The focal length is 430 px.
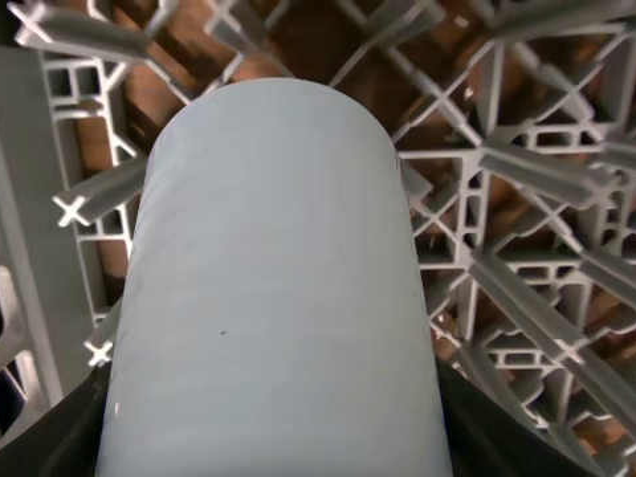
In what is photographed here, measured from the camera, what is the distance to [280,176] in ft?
0.27

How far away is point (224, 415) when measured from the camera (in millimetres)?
63

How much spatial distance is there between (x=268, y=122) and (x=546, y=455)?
0.07 meters

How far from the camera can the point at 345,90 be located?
0.638ft

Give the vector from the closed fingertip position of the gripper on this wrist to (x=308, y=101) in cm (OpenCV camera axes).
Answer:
(0.7, -6.5, 0.1)

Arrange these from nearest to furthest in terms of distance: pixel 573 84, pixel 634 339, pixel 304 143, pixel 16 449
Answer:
pixel 16 449 < pixel 304 143 < pixel 573 84 < pixel 634 339

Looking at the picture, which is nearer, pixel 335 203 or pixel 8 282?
pixel 335 203

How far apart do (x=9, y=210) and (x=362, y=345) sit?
0.16 metres

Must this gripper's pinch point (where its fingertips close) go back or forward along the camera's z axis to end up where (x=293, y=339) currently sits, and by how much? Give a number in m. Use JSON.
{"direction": "back", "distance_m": 0.026}

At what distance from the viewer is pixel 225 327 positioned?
0.227 ft

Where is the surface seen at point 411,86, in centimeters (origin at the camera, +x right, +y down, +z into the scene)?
(4.1, -6.7, 19.4)

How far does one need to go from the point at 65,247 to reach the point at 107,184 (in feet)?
0.27

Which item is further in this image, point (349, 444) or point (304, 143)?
point (304, 143)

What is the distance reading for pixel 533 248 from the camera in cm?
21.7

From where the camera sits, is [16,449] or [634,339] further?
[634,339]

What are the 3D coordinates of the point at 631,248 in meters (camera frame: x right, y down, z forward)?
(0.147, 0.005, 0.217)

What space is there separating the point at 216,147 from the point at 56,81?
0.14 m

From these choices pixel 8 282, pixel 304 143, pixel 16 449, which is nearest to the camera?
pixel 16 449

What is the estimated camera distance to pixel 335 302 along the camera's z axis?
0.243 ft

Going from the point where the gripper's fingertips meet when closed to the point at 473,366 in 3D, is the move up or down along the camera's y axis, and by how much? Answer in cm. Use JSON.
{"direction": "down", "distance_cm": 2.6}

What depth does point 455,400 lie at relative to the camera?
8.3 cm

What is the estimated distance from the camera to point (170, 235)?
0.08m

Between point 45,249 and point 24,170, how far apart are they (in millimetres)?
36

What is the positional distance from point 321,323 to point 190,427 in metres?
0.03

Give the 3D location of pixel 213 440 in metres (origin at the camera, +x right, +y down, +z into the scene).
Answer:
(-0.015, 0.030, 0.062)

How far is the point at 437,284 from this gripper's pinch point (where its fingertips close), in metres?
0.14

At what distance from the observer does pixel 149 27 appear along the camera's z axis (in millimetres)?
178
